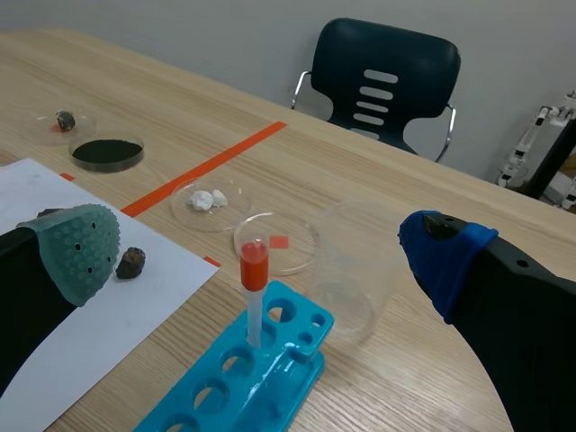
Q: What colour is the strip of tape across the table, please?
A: Orange-red
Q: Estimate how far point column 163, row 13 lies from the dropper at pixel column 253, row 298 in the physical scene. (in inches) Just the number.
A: 48.7
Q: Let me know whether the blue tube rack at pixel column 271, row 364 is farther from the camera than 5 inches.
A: yes
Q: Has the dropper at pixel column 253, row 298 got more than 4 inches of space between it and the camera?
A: yes
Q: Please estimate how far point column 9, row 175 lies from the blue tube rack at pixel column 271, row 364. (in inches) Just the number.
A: 15.3
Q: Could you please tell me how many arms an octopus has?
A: An octopus has eight arms.
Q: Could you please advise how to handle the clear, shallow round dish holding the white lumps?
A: Hold it gently by its rim and keep it level so that the lumps don't spill out.
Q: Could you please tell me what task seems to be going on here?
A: A gripper seems to be handling or sorting lab-style items and samples on a table.
